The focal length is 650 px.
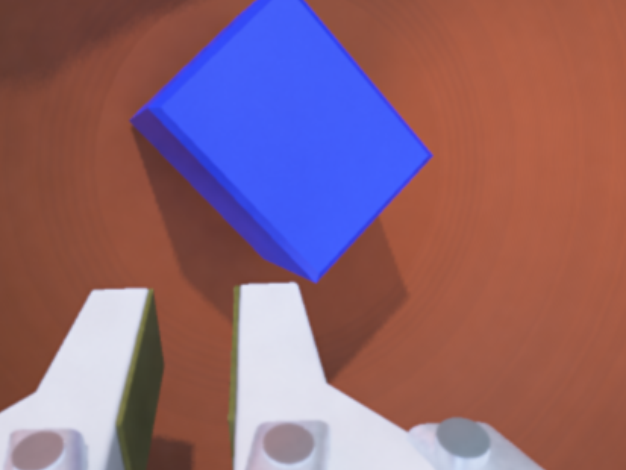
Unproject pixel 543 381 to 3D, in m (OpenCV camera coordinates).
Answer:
(0.046, 0.029, 0.135)

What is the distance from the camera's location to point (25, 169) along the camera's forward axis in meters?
0.108

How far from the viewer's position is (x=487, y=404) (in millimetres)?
135

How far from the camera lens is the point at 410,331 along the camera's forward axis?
0.462 ft

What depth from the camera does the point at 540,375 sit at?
13.5 cm

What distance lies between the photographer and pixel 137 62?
11.6 centimetres

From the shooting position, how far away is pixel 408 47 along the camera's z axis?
5.33 inches

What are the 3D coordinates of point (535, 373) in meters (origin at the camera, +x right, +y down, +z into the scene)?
(0.044, 0.028, 0.136)

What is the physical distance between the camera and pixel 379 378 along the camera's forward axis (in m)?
0.137

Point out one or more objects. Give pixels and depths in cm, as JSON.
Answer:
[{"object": "bowl", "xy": [43, 193], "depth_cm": 11.0}, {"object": "block", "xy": [284, 134], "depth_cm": 9.6}]

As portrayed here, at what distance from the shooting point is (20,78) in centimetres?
10.5
